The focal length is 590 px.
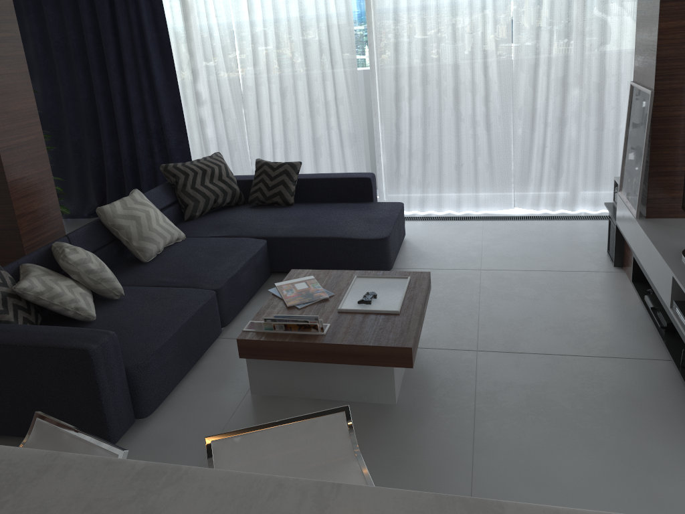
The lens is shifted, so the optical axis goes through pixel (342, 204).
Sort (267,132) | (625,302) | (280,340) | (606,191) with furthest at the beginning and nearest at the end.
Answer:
(267,132)
(606,191)
(625,302)
(280,340)

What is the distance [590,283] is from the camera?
3.69 meters

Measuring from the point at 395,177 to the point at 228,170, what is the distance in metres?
1.47

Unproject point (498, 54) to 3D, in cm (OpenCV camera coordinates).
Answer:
(126, -121, 477)

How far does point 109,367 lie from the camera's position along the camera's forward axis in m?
2.47

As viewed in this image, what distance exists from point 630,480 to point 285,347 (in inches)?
56.5

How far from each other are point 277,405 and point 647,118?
7.85ft

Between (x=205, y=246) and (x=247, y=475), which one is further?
(x=205, y=246)

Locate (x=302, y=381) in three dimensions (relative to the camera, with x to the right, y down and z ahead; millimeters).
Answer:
(-189, 829, 2759)

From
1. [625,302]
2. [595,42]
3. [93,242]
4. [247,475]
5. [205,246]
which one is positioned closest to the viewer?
[247,475]

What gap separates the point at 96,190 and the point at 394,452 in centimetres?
471

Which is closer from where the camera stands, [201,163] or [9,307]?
[9,307]

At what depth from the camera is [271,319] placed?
2730 millimetres

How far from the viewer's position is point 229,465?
144 cm

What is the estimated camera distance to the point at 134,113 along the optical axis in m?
5.66

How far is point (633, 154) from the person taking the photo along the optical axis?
3.42 meters

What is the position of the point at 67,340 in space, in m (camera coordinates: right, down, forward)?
(-1.14, 0.57, 2.46)

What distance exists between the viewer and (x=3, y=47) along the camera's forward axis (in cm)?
425

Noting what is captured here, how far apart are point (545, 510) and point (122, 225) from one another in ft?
10.6

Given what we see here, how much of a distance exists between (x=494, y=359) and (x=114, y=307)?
6.57 ft

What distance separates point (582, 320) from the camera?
3256mm

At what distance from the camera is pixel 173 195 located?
4.66 m

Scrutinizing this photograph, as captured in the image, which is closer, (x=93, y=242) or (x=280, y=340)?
(x=280, y=340)
